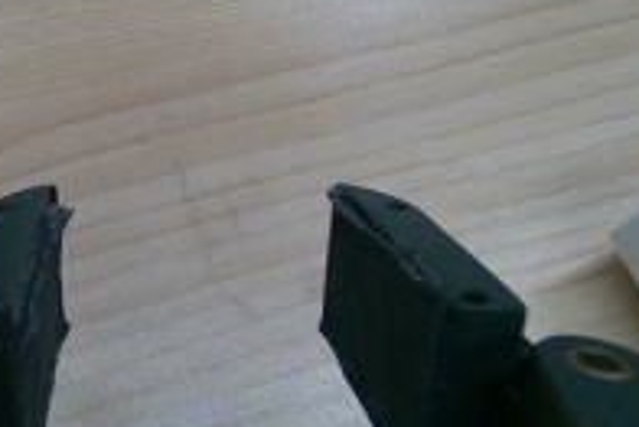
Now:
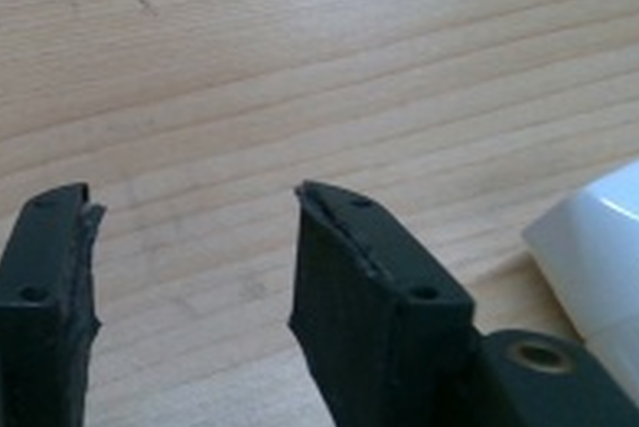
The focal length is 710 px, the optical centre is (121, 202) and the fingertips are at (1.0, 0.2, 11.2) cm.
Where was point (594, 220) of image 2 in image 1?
out of view
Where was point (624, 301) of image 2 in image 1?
out of view
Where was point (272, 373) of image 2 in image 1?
[337, 378]
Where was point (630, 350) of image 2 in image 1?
out of view
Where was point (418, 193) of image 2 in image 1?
[491, 190]
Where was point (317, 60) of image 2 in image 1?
[380, 47]
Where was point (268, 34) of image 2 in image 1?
[327, 20]
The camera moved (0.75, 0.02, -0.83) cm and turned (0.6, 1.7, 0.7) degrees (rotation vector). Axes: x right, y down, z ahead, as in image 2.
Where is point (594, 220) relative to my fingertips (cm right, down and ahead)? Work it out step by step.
Match in image 1: out of view, so can't triangulate
Estimated depth ≈ 13.5 cm
Right of the camera = (x − centre x) × depth ÷ focal length = (594 − 121) × 13.5 ÷ 710 = 9.0 cm
Down from the camera = (y − centre y) × depth ÷ focal length = (220 − 202) × 13.5 ÷ 710 = 0.3 cm
Offset = (right, down, depth) − fingertips = (9.0, 0.3, 13.5) − (1.0, 0.2, 11.2) = (8.0, 0.1, 2.3) cm
Between the fingers? no
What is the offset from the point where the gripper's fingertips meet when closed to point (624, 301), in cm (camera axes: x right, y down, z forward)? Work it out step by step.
Match in image 1: out of view, so can't triangulate
Estimated depth ≈ 13.0 cm
Right of the camera = (x − centre x) × depth ÷ focal length = (624 − 121) × 13.0 ÷ 710 = 9.2 cm
Down from the camera = (y − centre y) × depth ÷ focal length = (301 − 202) × 13.0 ÷ 710 = 1.8 cm
Offset = (right, down, depth) − fingertips = (9.2, 1.8, 13.0) − (1.0, 0.2, 11.2) = (8.2, 1.6, 1.8) cm
Between the fingers? no
